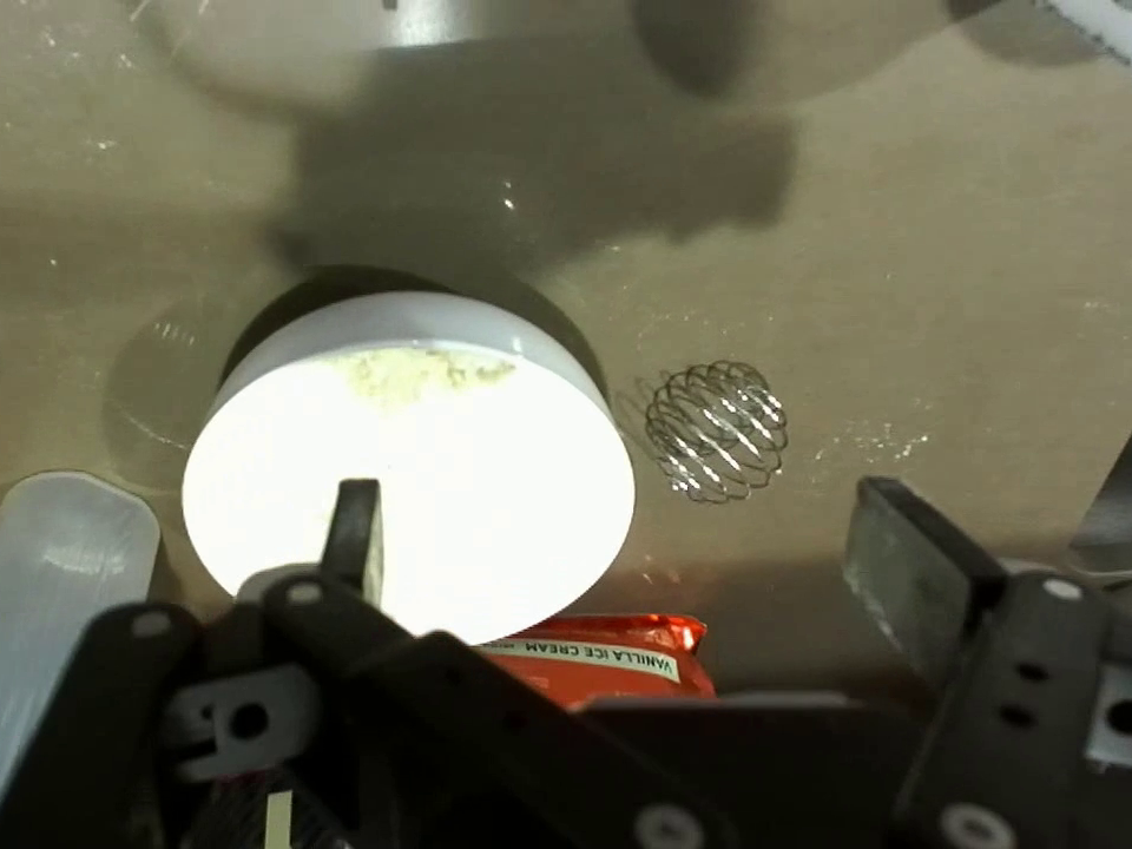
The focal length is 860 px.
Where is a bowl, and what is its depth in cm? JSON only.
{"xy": [476, 495], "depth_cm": 31.3}
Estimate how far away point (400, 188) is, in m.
0.31
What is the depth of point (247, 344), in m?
0.35
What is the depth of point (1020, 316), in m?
0.36
